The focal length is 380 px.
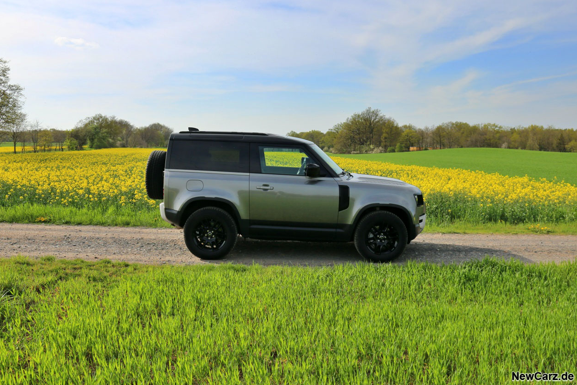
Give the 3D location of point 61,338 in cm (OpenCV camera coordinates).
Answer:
(-214, 137, 353)

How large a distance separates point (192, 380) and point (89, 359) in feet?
3.62

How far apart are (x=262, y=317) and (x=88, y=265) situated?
11.6ft

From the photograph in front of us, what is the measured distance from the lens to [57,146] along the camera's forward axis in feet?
246

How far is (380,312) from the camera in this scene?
3999 millimetres

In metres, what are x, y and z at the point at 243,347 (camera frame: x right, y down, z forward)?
(-0.40, 1.38, 3.34)

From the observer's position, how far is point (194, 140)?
6.73 metres

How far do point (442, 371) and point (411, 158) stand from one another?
181 ft

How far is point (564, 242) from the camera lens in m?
8.58

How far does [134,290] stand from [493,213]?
10302 millimetres

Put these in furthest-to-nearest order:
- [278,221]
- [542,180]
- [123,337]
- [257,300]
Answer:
1. [542,180]
2. [278,221]
3. [257,300]
4. [123,337]

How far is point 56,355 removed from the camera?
10.8 ft

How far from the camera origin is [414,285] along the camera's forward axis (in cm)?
490

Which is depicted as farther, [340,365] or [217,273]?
[217,273]

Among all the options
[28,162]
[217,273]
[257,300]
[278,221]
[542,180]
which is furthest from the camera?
[28,162]

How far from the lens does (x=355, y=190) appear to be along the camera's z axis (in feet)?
21.1

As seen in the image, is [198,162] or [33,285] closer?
[33,285]

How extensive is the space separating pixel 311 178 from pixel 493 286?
3.12 metres

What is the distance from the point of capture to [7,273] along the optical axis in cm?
513

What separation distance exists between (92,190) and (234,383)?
11.4 metres

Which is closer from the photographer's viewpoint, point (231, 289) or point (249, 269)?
point (231, 289)

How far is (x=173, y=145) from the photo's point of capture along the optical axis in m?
6.69

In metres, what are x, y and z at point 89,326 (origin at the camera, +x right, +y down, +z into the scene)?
(-1.97, 1.33, 3.73)
